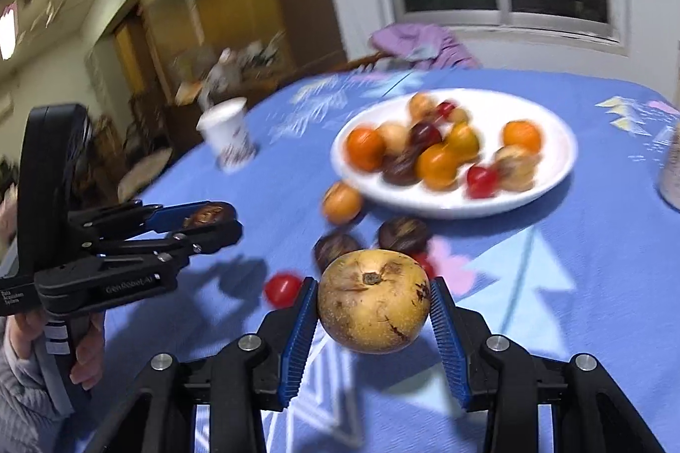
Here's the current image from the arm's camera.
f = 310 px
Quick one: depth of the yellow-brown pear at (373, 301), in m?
0.100
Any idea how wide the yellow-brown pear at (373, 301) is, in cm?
4.1
